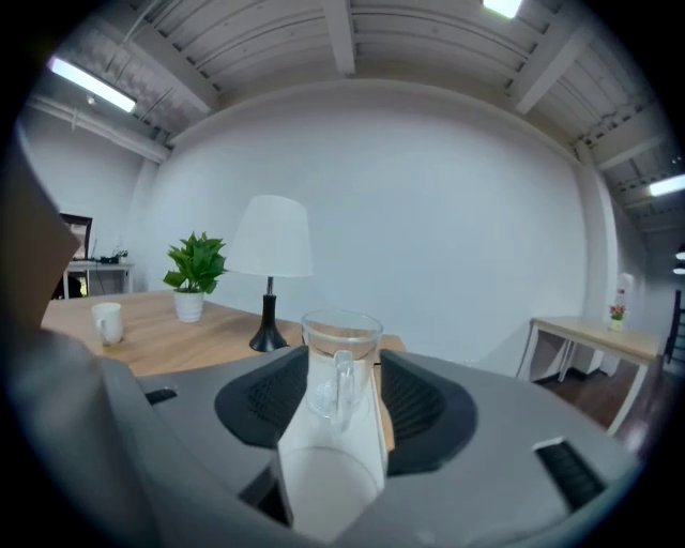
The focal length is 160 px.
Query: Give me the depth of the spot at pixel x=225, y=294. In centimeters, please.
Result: Roughly 111.7cm.
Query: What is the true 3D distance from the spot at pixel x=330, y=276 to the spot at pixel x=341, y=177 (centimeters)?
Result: Somewhere around 67.4cm.
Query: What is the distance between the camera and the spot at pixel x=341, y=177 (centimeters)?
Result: Maybe 100.3cm.
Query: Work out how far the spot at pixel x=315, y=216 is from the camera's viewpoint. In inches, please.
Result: It's 40.6in away.
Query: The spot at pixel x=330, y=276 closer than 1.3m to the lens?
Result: Yes
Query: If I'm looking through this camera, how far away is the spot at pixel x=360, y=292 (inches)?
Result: I'd estimate 38.8in.
